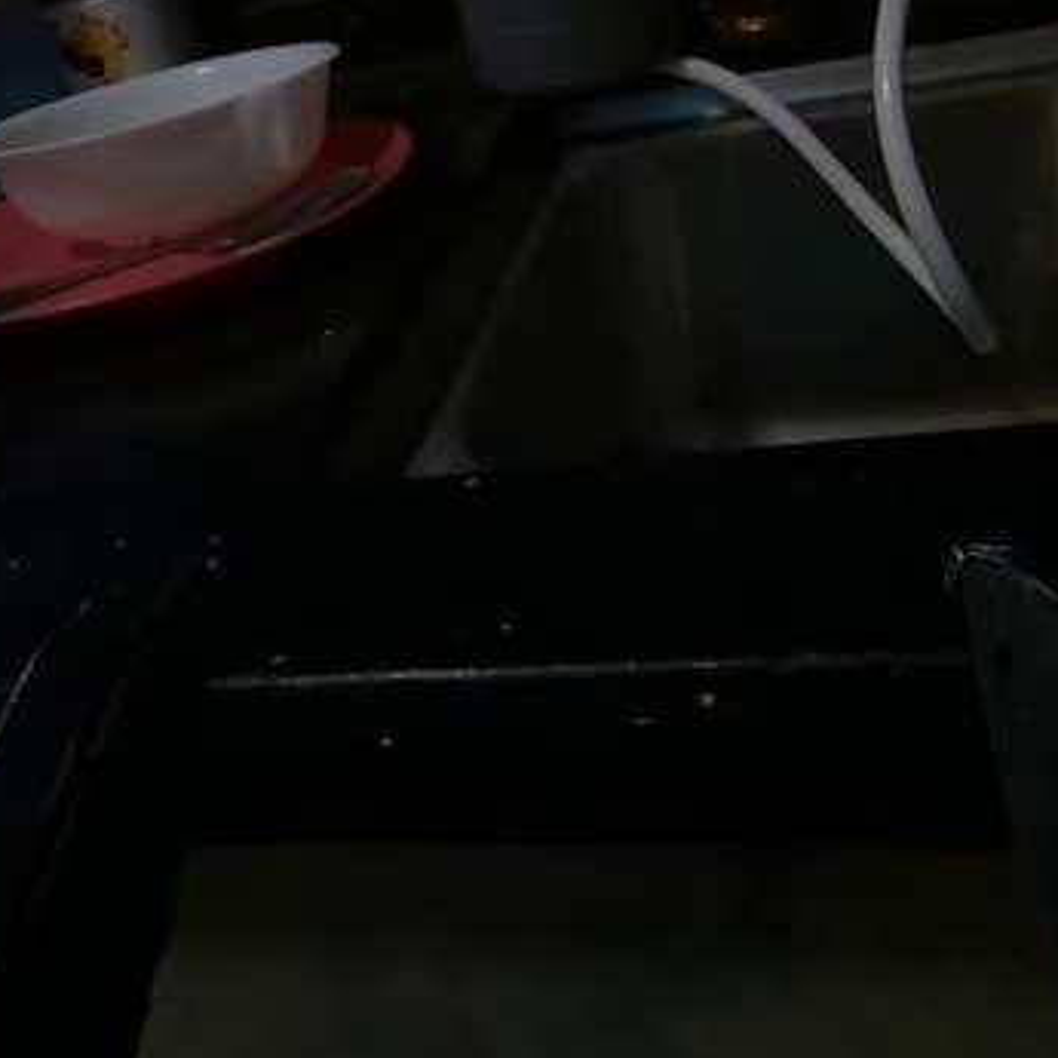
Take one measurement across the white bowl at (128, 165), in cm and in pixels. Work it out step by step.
Actual size ~ 12.2 cm
Edges: (11, 198), (322, 111)
Size in pixels = sqrt((322 - 11)**2 + (198 - 111)**2) = 323 px
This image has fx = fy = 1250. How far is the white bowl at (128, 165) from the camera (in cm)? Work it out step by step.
Depth = focal length * actual size / size in pixels = 1250 * 12.2 / 323 = 47.2 cm
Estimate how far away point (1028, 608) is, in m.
0.10
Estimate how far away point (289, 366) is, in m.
0.34
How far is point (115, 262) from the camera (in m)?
0.42
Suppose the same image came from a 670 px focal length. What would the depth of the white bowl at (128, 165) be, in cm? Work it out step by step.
Depth = focal length * actual size / size in pixels = 670 * 12.2 / 323 = 25.3 cm
